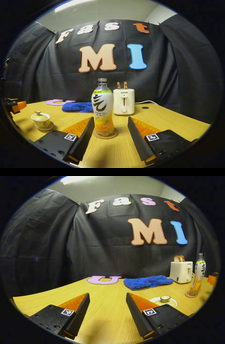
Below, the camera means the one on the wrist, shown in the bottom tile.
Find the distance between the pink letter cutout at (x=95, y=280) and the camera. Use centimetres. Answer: 66.7 centimetres
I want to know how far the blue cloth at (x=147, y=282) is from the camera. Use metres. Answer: 0.442 metres
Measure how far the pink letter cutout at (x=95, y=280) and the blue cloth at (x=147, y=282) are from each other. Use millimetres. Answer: 461 millimetres
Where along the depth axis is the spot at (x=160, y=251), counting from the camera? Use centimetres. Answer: 72.4 centimetres
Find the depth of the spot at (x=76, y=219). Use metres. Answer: 0.957 metres
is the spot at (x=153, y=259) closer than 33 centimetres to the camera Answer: No
